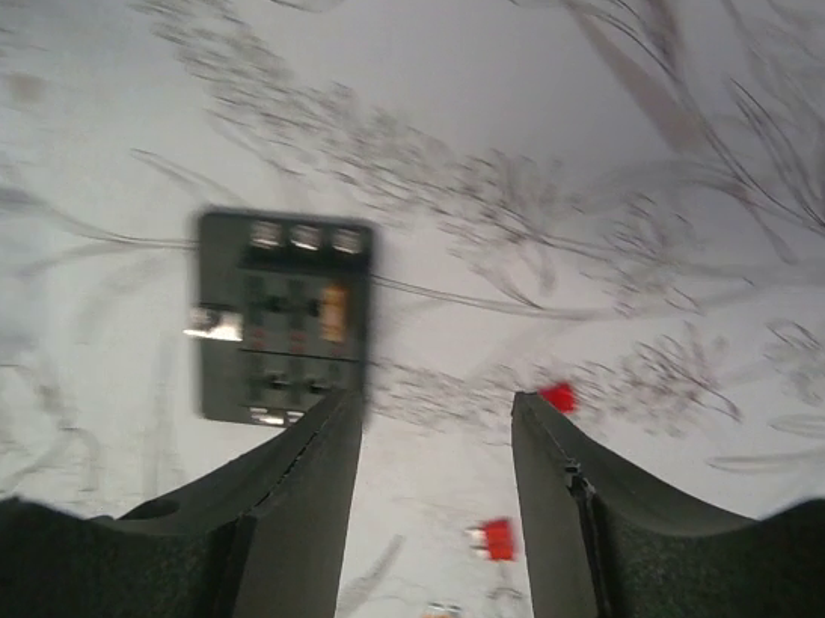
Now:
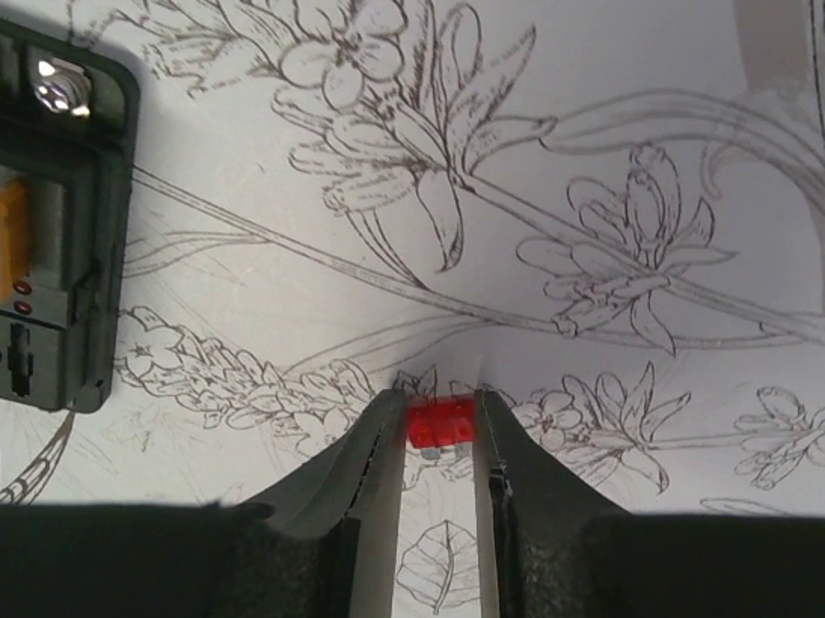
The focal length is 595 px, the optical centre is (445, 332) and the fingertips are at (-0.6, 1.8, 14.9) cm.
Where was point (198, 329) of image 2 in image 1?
[414, 365]
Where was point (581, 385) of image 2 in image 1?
[649, 348]
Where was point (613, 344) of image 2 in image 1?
[659, 316]
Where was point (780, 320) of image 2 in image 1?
[759, 274]
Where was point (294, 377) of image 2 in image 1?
[471, 384]
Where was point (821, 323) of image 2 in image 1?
[786, 269]
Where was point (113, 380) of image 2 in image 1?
[368, 411]
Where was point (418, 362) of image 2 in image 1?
[542, 356]
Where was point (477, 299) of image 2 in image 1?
[568, 306]
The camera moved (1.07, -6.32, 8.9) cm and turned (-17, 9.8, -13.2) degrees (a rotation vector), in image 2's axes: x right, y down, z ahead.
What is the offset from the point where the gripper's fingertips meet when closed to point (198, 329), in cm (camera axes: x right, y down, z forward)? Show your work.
In image 1: (414, 365)
Lens distortion: small
With the camera's turn undone = (414, 365) rotated by (17, -9.8, 13.2) degrees = (322, 164)
Shift in y = 164 - 329 = -165 px
Pixels from centre = 164 - 332 = -168 px
Depth = (focal length * move down - pixels from centre * move ahead) / shift = (595 * (-6.32) - (-168) * 8.9) / (-165) = (-3760.4 - (-1495.2)) / (-165) = -2265.2 / (-165) = 13.7 cm
Right of the camera = (x - centre x) * depth / focal length = (198 - 445) * 13.7 / 595 = -5.7 cm
Down from the camera = (y - centre y) * depth / focal length = (329 - 332) * 13.7 / 595 = -0.1 cm
Offset = (right, down, depth) - fingertips = (-5.7, -0.1, 13.7) - (-0.6, 1.8, 14.9) = (-5.1, -1.9, -1.2) cm
Between the fingers? no
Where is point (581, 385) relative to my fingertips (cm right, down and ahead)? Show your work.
In image 1: (649, 348)
Lens distortion: small
With the camera's turn undone = (649, 348) rotated by (17, -9.8, 13.2) degrees = (556, 207)
Shift in y = 207 - 385 = -178 px
Pixels from centre = 207 - 332 = -125 px
Depth = (focal length * move down - pixels from centre * move ahead) / shift = (595 * (-6.32) - (-125) * 8.9) / (-178) = (-3760.4 - (-1112.5)) / (-178) = -2647.9 / (-178) = 14.9 cm
Right of the camera = (x - centre x) * depth / focal length = (581 - 445) * 14.9 / 595 = 3.4 cm
Down from the camera = (y - centre y) * depth / focal length = (385 - 332) * 14.9 / 595 = 1.3 cm
Offset = (right, down, depth) - fingertips = (3.4, 1.3, 14.9) - (-0.6, 1.8, 14.9) = (4.0, -0.5, 0.0) cm
Between the fingers? maybe
